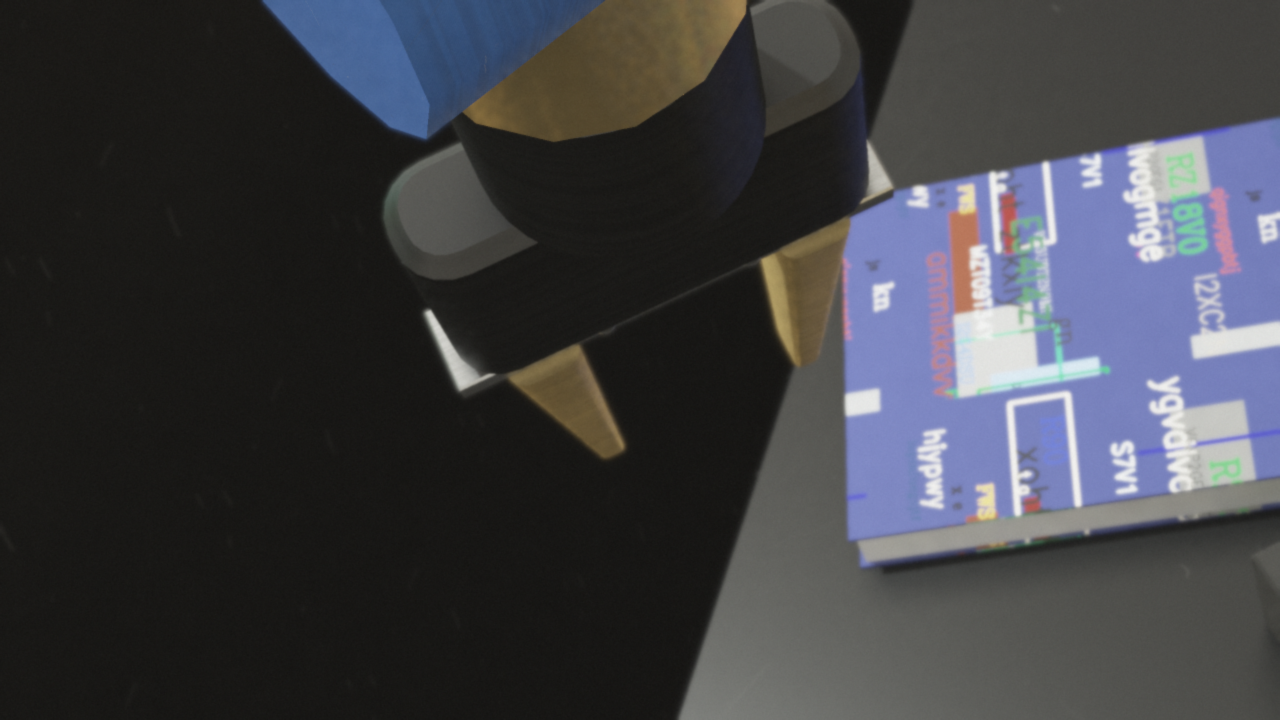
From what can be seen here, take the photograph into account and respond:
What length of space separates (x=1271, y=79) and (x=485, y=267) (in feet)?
1.57

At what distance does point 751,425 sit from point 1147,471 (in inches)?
38.62

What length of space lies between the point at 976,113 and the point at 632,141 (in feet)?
1.66

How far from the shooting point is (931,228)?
0.81m

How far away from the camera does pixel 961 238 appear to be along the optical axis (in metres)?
0.80

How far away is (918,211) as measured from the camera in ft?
2.66

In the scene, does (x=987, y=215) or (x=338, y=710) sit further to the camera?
(x=338, y=710)

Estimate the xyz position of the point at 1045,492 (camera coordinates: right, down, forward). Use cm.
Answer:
(12.8, 4.2, 72.0)

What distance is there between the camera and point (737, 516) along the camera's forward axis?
1.67m

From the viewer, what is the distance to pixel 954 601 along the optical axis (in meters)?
0.73

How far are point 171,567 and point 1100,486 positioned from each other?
0.51 metres

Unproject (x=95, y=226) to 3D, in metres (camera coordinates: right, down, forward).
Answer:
(-0.240, -0.059, 1.003)

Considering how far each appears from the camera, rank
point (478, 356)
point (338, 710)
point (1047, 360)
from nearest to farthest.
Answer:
point (478, 356) → point (1047, 360) → point (338, 710)

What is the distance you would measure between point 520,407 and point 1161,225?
25.48 inches

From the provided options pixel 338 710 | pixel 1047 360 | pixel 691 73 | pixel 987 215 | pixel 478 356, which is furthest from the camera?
pixel 338 710

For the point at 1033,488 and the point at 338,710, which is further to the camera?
the point at 338,710

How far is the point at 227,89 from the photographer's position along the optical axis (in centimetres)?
108.5

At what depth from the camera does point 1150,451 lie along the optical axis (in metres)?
0.72

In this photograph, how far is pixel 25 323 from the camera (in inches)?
37.97

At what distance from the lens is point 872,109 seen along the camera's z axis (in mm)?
1893

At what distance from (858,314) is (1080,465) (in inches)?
4.18

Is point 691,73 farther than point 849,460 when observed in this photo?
No

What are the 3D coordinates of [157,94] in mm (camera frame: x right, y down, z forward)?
(-220, -121, 1037)
